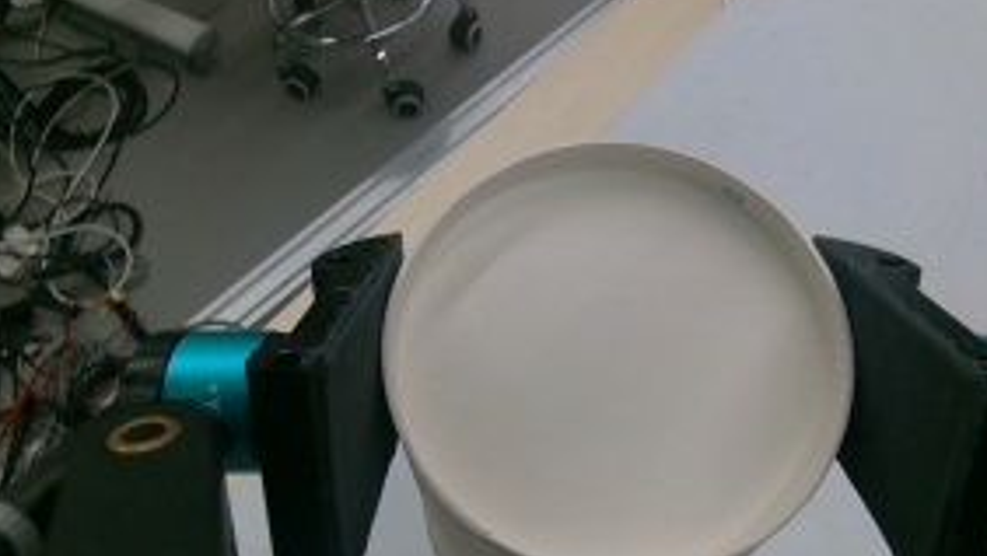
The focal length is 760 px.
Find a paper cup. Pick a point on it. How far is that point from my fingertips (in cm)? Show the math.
Where the fingertips would meet: at (604, 333), depth: about 11.4 cm
Paper cup: at (617, 358), depth: about 7.9 cm
Forward = object depth - fingertip depth = 7.9 - 11.4 = -3.5 cm
Right of the fingertips: about -0.1 cm
Down from the fingertips: about 0.0 cm
Total distance = sqrt(forward^2 + right^2 + down^2) = sqrt((-3.5)^2 + (-0.1)^2 + 0.0^2) = 3.5 cm
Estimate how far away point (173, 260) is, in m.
1.230
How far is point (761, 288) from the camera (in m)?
0.083
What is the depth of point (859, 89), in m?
0.474
